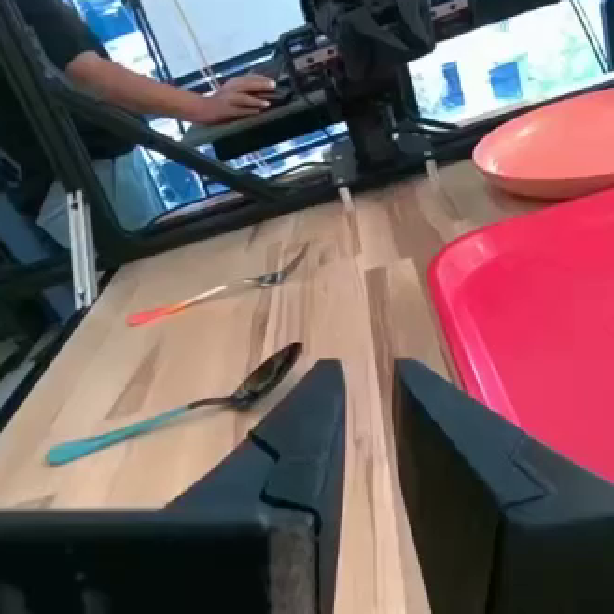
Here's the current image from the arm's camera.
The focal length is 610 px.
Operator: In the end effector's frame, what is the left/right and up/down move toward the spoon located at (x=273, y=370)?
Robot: 1.5in left, 5.9in down
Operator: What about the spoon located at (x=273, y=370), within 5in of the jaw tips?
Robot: no
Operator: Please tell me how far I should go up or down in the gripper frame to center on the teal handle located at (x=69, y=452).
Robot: 8.4in down
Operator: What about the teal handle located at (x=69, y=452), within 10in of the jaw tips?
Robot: no
